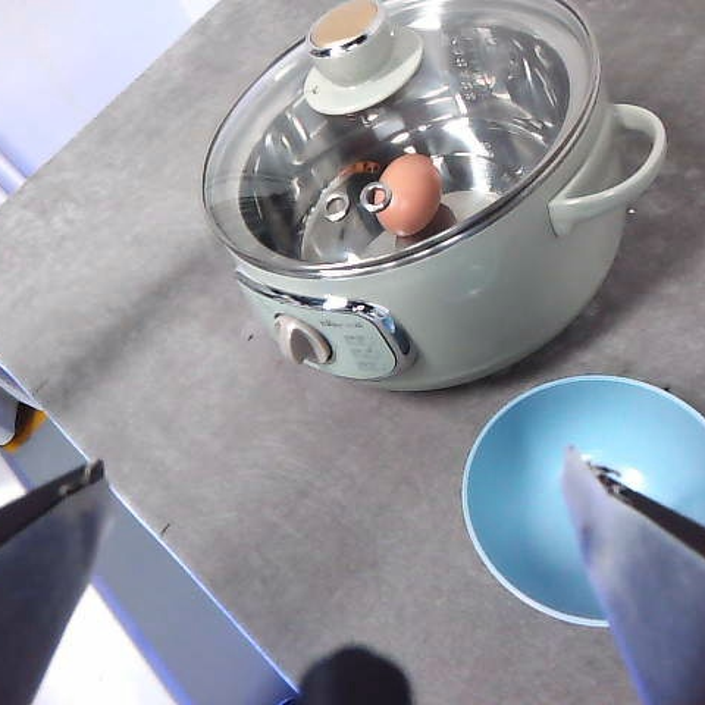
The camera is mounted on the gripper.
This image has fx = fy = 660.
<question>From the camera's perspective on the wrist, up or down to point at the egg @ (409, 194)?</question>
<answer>up</answer>
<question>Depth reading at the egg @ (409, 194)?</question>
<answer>41.4 cm</answer>
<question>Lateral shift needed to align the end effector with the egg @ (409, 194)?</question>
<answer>4.2 cm right</answer>
